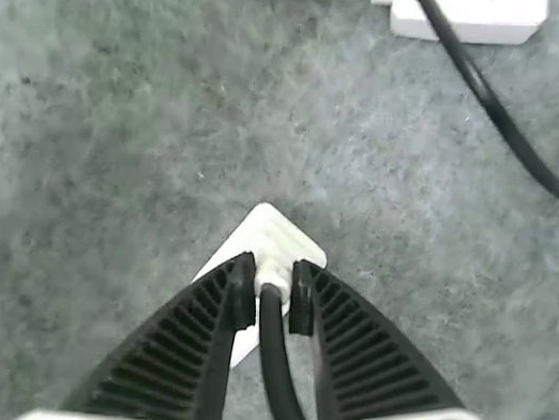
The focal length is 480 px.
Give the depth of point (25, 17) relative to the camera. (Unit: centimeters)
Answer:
17.1 centimeters
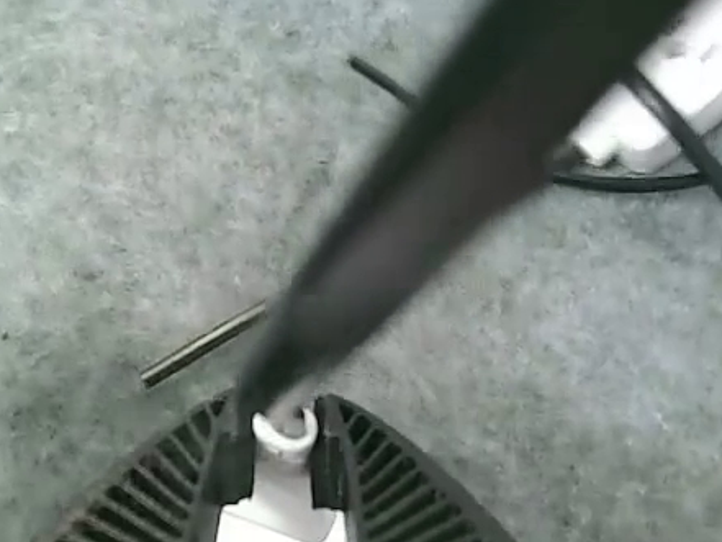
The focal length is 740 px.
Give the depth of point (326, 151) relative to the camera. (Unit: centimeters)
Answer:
21.8 centimeters
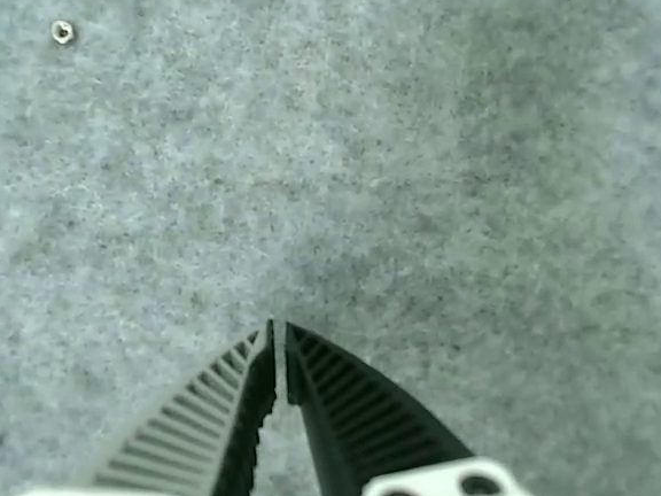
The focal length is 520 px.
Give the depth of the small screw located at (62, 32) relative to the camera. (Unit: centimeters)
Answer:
13.4 centimeters
